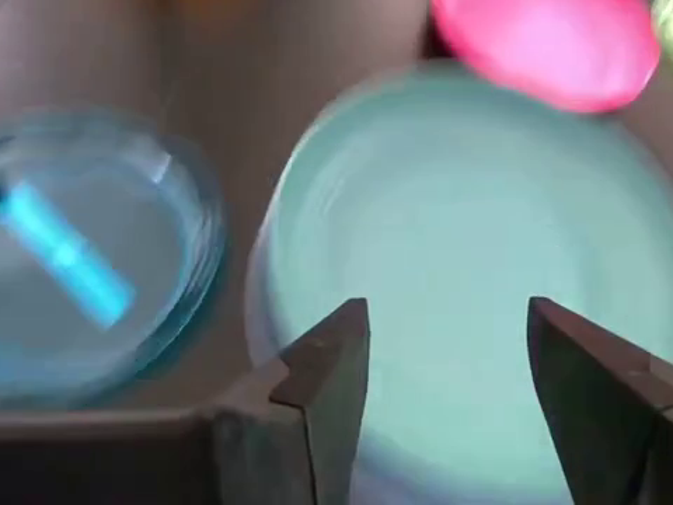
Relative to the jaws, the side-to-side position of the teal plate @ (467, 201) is 3.1 centimetres right.
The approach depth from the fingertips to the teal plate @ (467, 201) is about 20.1 centimetres.
